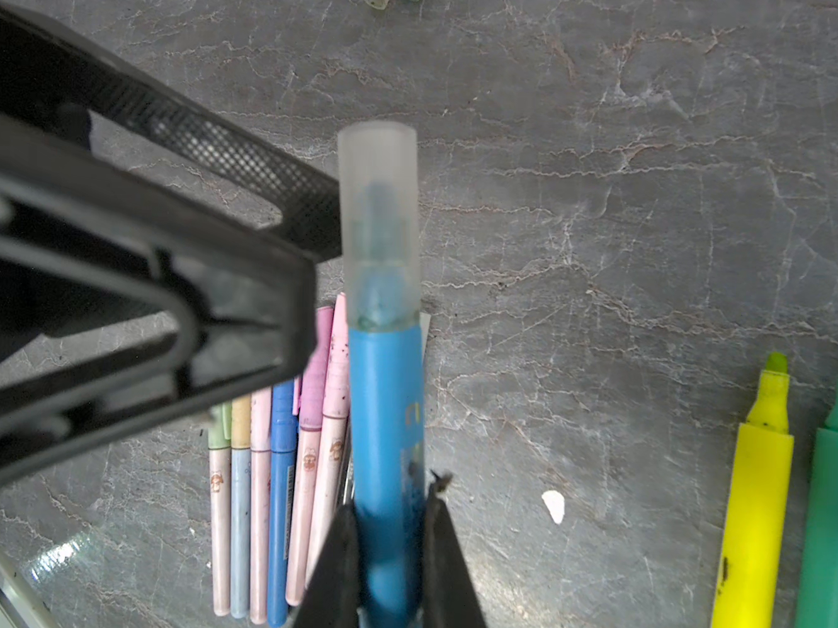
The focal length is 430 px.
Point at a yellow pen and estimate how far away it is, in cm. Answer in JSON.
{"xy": [761, 439], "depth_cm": 14.9}
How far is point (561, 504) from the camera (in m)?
0.18
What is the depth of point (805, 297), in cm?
15.9
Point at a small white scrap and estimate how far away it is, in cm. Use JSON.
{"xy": [551, 497], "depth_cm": 18.2}
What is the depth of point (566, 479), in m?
0.18
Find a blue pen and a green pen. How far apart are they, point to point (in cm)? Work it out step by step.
Blue pen: at (375, 303), depth ≈ 8.0 cm
Green pen: at (833, 555), depth ≈ 13.9 cm
Offset in the image plane ≈ 16.7 cm
Depth offset = 13.9 − 8.0 = 5.9 cm
Total distance = √(offset in the image plane² + depth offset²) = √(16.7² + 5.9²) = 17.7 cm
